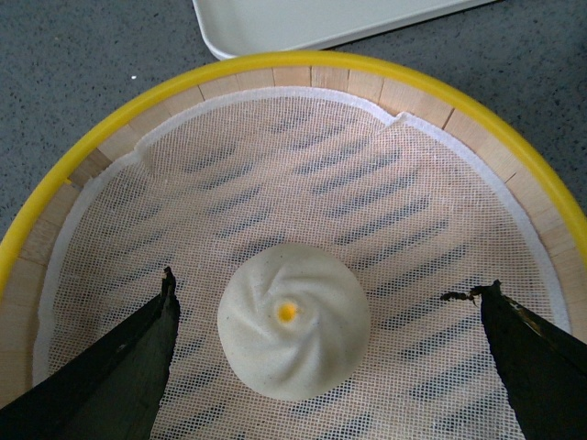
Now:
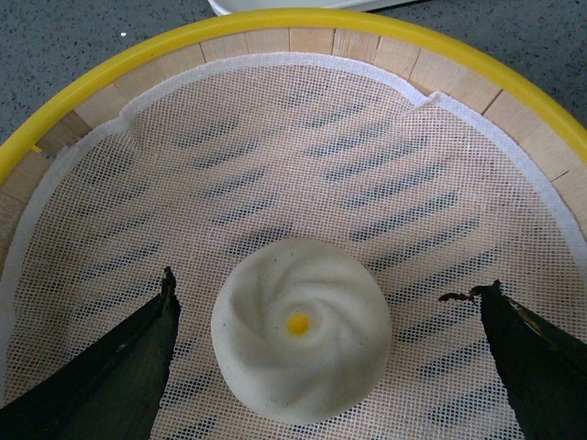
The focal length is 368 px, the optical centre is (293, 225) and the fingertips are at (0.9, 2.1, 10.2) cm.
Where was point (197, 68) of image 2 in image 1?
[197, 105]
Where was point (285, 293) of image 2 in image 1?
[275, 288]
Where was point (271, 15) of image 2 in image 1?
[257, 59]
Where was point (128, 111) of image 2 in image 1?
[141, 145]
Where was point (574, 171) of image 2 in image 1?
[520, 173]
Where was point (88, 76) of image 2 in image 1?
[108, 120]
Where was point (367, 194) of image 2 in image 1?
[349, 204]
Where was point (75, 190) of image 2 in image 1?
[99, 214]
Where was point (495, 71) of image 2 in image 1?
[445, 93]
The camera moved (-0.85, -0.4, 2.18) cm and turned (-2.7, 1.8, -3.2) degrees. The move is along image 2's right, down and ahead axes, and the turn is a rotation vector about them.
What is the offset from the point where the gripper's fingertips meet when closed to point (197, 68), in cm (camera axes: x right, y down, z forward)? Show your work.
Match in image 1: (197, 105)
Lens distortion: small, but the parallax is too slight for a reliable depth
Estimated depth ≈ 14.1 cm
Right of the camera = (x − centre x) × depth / focal length = (197 − 293) × 14.1 / 368 = -3.7 cm
Down from the camera = (y − centre y) × depth / focal length = (68 − 225) × 14.1 / 368 = -6.0 cm
Offset = (right, down, depth) − fingertips = (-3.7, -6.0, 14.1) − (0.9, 2.1, 10.2) = (-4.6, -8.1, 3.9) cm
Between the fingers? no
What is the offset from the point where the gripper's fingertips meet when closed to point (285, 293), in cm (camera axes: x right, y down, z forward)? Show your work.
Match in image 1: (275, 288)
Lens distortion: small
Without the rotation = (275, 288) rotated by (2.7, -1.8, 3.2) degrees = (261, 269)
Disparity in x = 261 − 285 = -24 px
Pixels from centre = 261 − 293 = -32 px
Depth = (focal length × move right − pixels from centre × move ahead) / disparity = (368 × (-0.85) − (-32) × 2.18) / (-24) = (-312.8 − (-69.76)) / (-24) = -243.04 / (-24) = 10.1 cm
Right of the camera = (x − centre x) × depth / focal length = (285 − 293) × 10.1 / 368 = -0.2 cm
Down from the camera = (y − centre y) × depth / focal length = (293 − 225) × 10.1 / 368 = 1.9 cm
Offset = (right, down, depth) − fingertips = (-0.2, 1.9, 10.1) − (0.9, 2.1, 10.2) = (-1.1, -0.2, -0.1) cm
Between the fingers? yes
